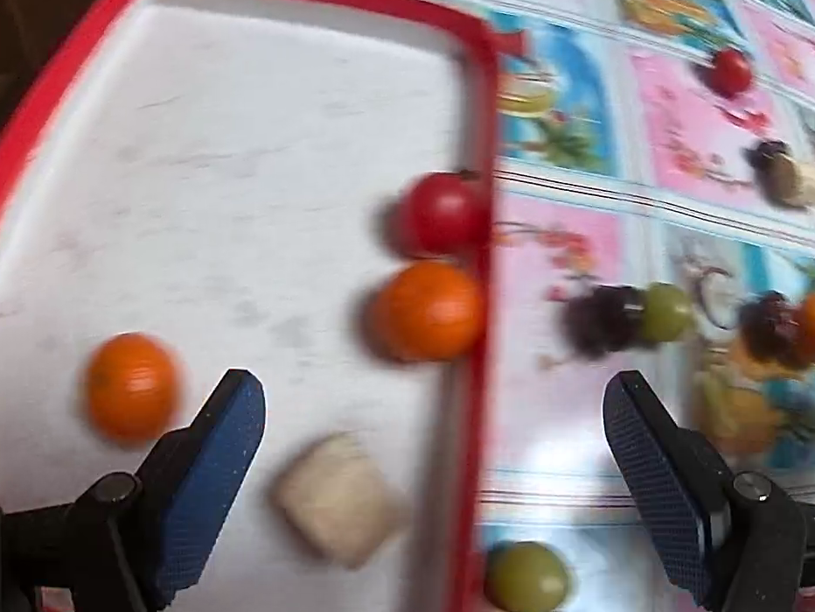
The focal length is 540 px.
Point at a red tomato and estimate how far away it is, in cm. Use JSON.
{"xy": [442, 211], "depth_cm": 20.2}
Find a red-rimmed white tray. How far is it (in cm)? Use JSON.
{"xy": [194, 175], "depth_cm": 21.2}
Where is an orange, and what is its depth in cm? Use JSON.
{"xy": [131, 373], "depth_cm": 13.9}
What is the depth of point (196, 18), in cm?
26.0
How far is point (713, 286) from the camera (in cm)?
24.0
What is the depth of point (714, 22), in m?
0.379
